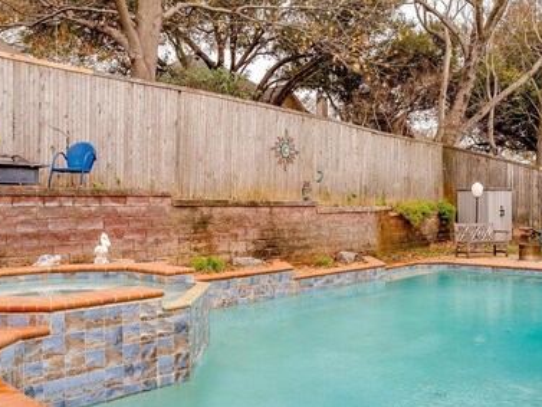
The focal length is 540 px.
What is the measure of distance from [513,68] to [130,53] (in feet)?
41.2

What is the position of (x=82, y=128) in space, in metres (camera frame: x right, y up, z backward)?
(-2.23, 0.88, -6.42)

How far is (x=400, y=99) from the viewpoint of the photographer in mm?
18424

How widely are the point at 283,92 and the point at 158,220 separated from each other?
1166 centimetres

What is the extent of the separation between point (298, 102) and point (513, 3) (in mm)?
8278

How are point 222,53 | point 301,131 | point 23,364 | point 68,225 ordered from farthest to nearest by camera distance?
point 222,53
point 301,131
point 68,225
point 23,364

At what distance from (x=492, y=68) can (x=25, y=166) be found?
15184 mm

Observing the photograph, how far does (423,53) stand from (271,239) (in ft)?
39.2

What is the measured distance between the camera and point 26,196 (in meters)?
5.55

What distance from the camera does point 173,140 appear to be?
7.24 meters

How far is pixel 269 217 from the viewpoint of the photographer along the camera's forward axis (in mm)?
8076

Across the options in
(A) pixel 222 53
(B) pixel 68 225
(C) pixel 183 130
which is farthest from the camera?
(A) pixel 222 53

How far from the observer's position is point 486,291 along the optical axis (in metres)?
7.96

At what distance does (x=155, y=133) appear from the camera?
23.2ft

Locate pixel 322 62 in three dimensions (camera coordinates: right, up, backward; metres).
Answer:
(1.56, 4.24, -16.24)

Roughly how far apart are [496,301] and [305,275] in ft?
8.63

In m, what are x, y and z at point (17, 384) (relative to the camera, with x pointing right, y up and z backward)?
(-1.46, -1.05, -3.10)

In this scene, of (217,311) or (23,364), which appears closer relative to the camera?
(23,364)

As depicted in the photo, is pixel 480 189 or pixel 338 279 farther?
pixel 480 189

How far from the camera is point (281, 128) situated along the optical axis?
871cm

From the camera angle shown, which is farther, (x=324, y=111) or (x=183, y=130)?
(x=324, y=111)

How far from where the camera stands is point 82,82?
6.44m

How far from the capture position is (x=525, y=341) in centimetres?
537
